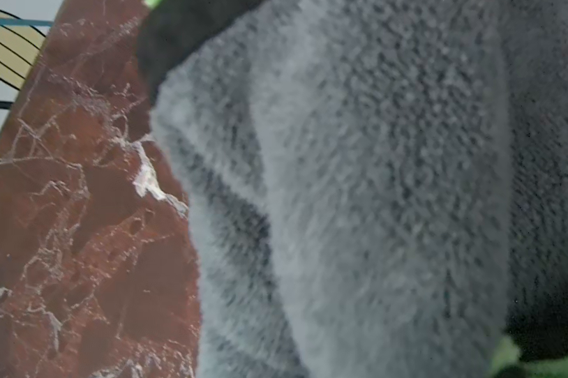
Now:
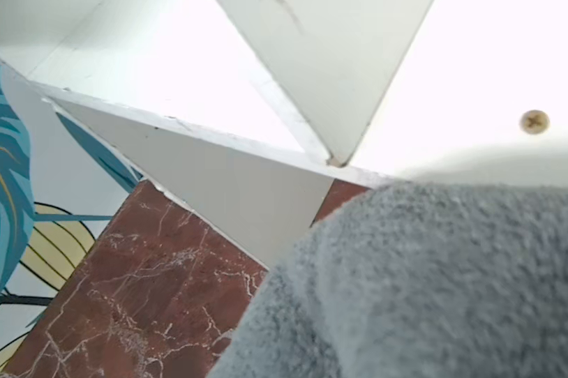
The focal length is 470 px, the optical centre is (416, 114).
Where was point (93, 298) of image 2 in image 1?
[54, 81]
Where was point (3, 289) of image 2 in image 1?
out of view
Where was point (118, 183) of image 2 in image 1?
out of view
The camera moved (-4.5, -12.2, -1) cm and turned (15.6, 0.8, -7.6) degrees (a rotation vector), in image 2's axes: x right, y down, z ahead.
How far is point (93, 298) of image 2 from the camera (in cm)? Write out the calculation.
Match in image 1: (54, 81)
Lens distortion: small, but non-square pixels can throw off triangulation
Estimated depth ≈ 46.1 cm
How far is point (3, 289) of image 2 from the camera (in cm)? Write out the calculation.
Match in image 1: out of view, so can't triangulate
Estimated depth ≈ 49.2 cm
